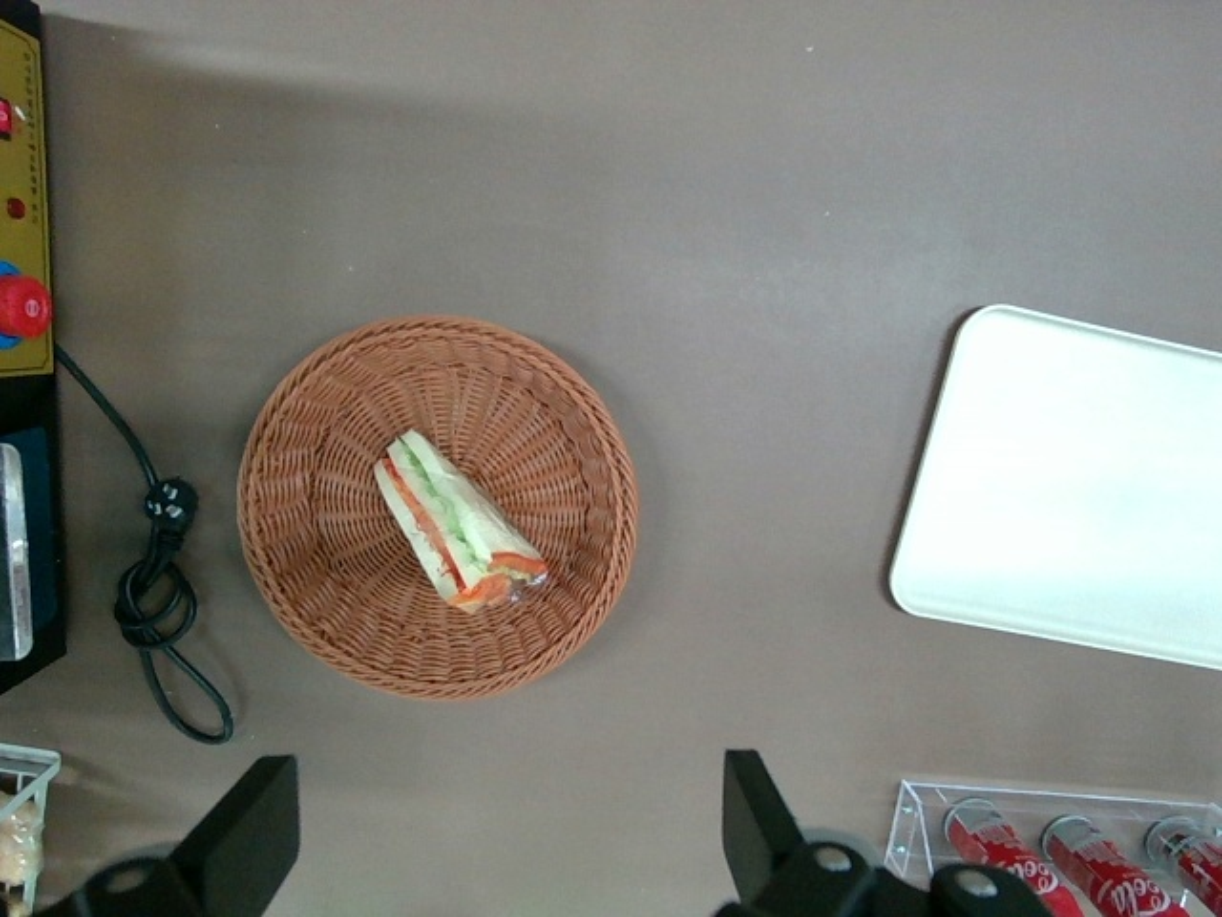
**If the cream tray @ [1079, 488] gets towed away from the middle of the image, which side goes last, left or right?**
left

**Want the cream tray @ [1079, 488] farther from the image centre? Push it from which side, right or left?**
left

